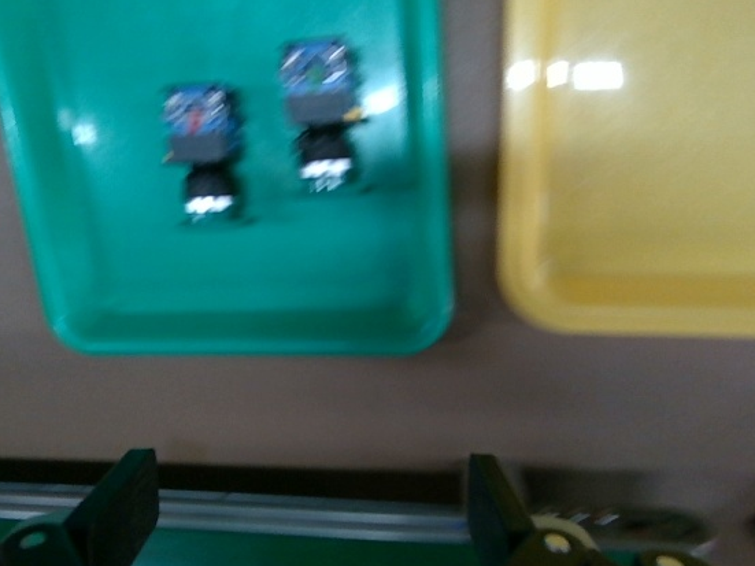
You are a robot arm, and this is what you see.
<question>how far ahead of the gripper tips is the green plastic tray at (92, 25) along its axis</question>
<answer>0.164 m</answer>
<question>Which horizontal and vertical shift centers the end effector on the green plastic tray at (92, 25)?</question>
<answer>Left: 0.138 m and up: 0.186 m</answer>
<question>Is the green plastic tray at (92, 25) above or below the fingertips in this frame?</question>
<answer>Above</answer>
